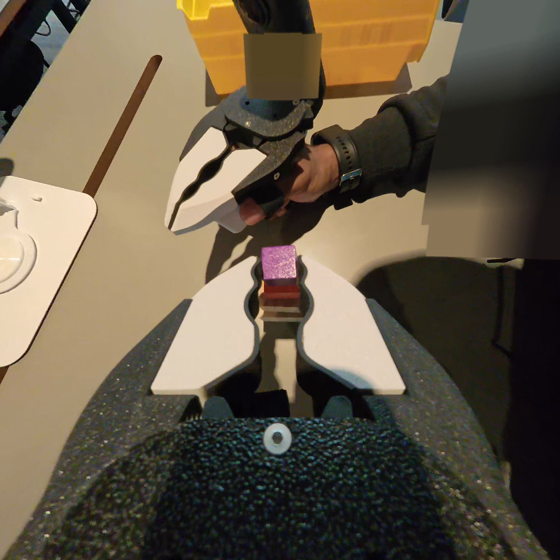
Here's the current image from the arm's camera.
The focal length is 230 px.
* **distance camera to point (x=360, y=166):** 25.7cm
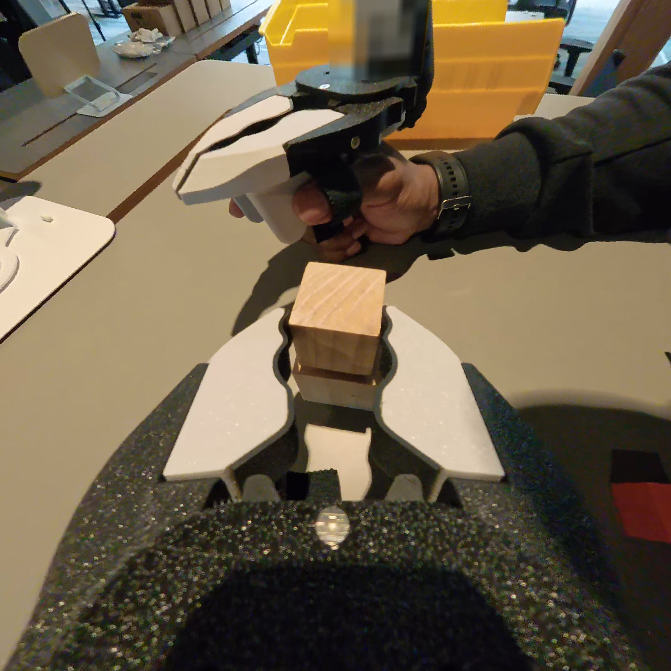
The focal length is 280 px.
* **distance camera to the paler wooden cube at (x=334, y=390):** 16.2cm
